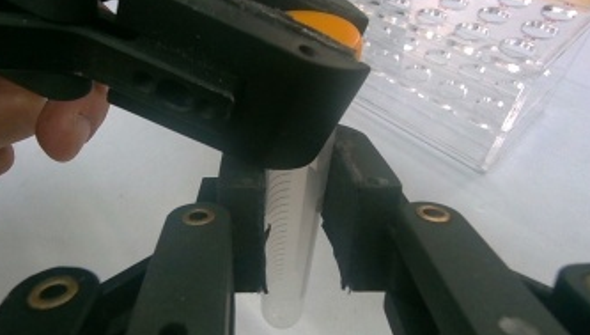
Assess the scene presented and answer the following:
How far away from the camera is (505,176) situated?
23.5cm

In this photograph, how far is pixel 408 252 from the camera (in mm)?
73

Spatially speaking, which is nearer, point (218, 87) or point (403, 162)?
point (218, 87)

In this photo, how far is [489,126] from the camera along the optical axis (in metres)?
0.221

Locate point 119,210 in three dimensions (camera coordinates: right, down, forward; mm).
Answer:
(-103, 25, 218)

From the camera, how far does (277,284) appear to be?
0.371 feet

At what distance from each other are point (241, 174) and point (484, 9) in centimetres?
20.5

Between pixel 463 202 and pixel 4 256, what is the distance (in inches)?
10.07

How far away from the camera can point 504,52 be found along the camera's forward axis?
0.199 metres

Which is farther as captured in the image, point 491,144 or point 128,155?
point 128,155

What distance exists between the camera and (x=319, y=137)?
0.287 feet

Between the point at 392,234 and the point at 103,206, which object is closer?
the point at 392,234

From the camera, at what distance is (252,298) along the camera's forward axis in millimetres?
185

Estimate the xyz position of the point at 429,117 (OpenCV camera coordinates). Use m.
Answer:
(0.084, -0.032, 0.250)

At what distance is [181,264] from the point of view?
0.061m

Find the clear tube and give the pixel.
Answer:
(295, 233)

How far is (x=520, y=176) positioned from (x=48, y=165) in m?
0.293

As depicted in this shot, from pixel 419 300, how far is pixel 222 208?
0.042 metres
